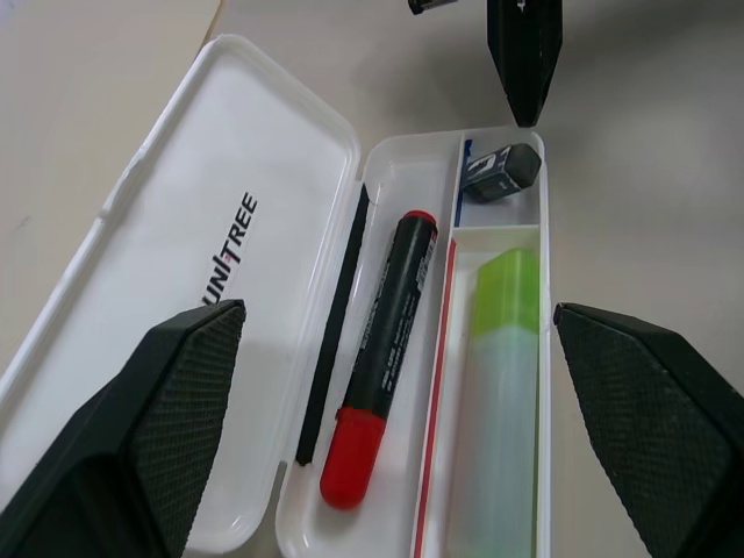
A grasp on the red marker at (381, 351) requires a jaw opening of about 1.5 centimeters.
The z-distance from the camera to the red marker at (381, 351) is 15.7 centimeters.
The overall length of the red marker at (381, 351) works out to 11.1 centimeters.
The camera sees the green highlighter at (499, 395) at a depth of 13.9 centimeters.
